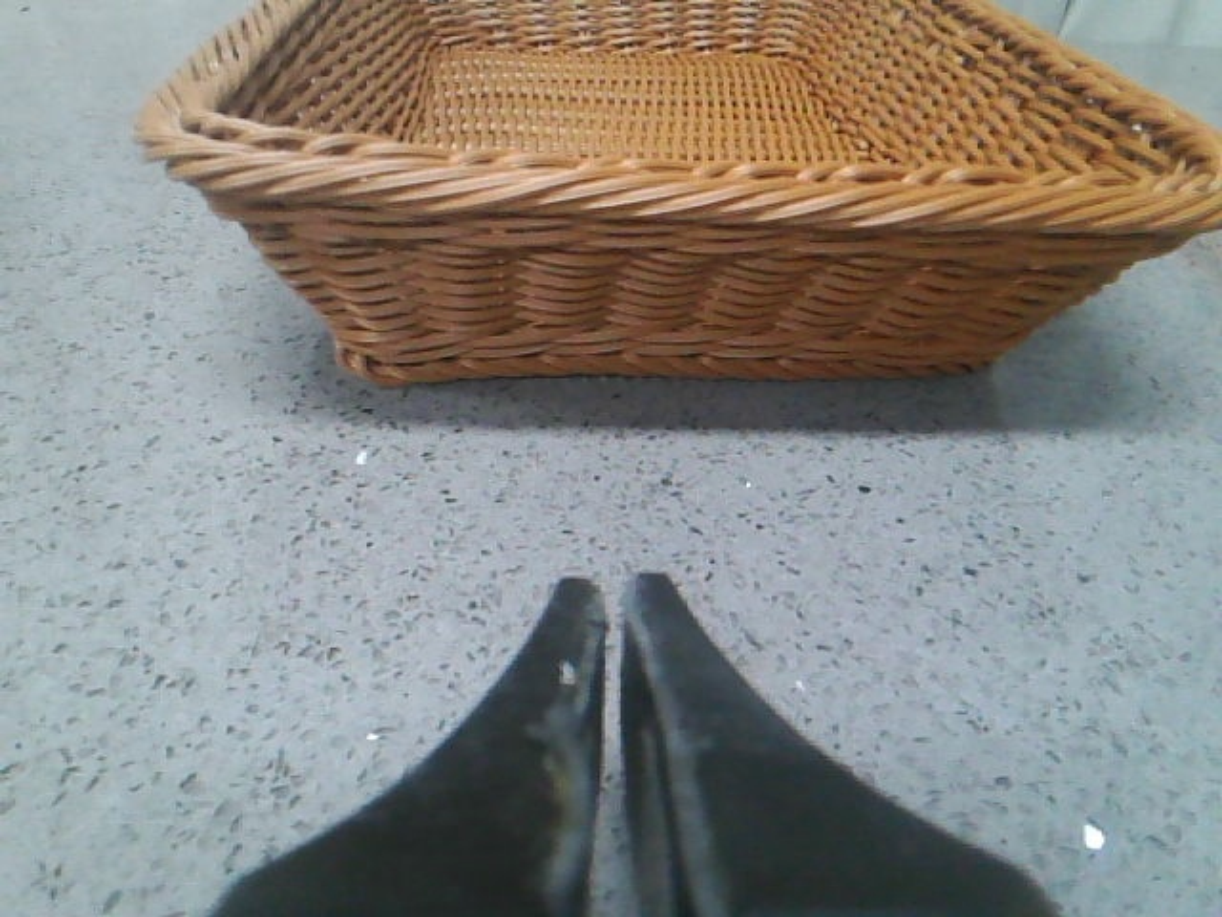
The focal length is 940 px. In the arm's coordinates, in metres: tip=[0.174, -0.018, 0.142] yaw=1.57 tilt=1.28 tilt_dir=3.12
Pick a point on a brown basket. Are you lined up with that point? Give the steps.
Brown basket: at (749, 190)
Going straight down, the gripper lands at: (582, 857)
Offset right in the image ≈ 0.024 m
Offset up in the image ≈ 0.099 m
Image right, in the arm's axes = (cos(yaw), sin(yaw)) = (cos(1.57), sin(1.57)) = (0.001, 1.000)
Image up, in the arm's axes = (-sin(yaw), cos(yaw)) = (-1.000, 0.001)
Move = offset right × image right + offset up × image up = 0.024 × (0.001, 1.000) + 0.099 × (-1.000, 0.001) = (-0.099, 0.024) m
Target = tip + move = (0.174, -0.018) + (-0.099, 0.024) = (0.075, 0.006) m
Distance to move = √((-0.099)² + 0.024²) = 0.102 m
Lined up (within 0.02 m)? 0.102 ≥ 0.02, so no
